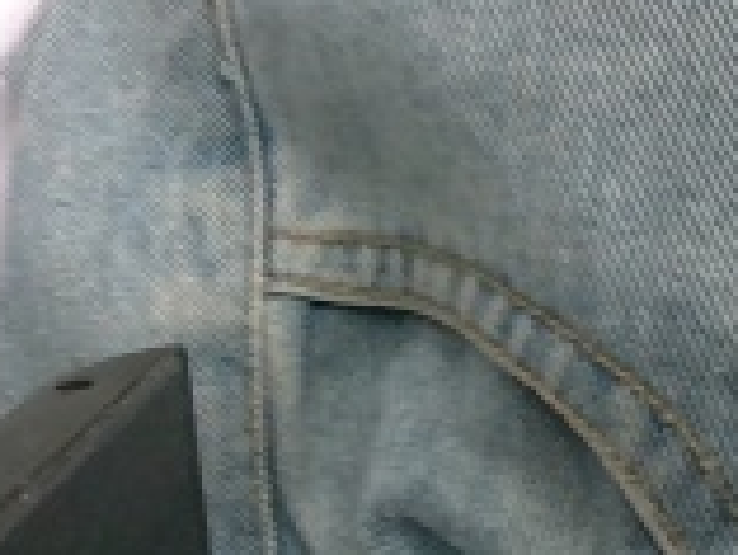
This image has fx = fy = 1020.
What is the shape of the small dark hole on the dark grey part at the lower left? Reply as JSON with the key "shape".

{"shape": "oval"}

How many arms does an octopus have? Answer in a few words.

Eight arms

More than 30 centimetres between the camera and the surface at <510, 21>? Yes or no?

no

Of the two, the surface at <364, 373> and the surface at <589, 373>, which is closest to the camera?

The surface at <589, 373> is the nearer one.

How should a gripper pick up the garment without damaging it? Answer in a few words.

Pinch a fold gently and lift slowly.

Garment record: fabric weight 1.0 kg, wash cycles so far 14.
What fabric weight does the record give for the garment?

1.0 kg

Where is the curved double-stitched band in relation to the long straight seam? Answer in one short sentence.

The curved band is to the right of the long straight seam, joining it at one end.

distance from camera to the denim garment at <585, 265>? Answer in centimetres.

11.3 centimetres from the camera.

